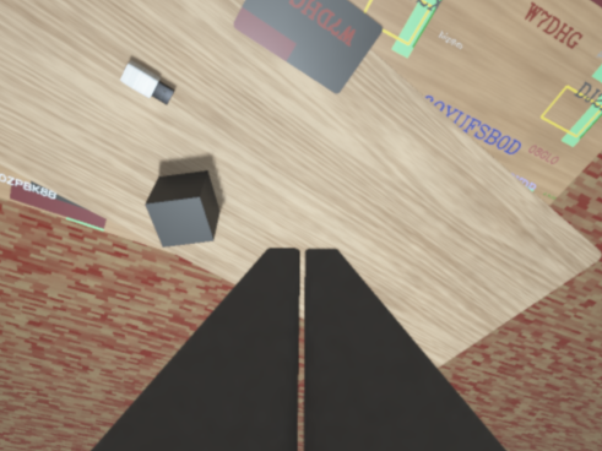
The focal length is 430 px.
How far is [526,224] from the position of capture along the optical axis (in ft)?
1.27

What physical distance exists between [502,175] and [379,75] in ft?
0.46

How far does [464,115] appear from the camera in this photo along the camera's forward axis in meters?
0.33

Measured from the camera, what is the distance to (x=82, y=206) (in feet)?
1.19

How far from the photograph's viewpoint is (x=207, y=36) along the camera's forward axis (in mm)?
287

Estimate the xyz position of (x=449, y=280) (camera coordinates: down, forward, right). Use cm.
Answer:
(5.4, 42.4, 14.7)

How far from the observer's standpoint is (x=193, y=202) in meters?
0.32

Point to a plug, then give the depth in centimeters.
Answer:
(146, 82), 29.6 centimeters

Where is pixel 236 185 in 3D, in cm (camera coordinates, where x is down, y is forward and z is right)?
(-3.3, 35.5, -5.3)

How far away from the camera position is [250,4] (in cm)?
27.6

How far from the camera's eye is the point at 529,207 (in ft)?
1.23

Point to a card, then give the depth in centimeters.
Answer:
(305,22), 28.3 centimeters

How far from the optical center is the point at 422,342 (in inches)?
18.88

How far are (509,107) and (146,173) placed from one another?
28.5cm

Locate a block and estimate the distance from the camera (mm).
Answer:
[184,208], 319 mm

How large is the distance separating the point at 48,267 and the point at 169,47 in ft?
5.07
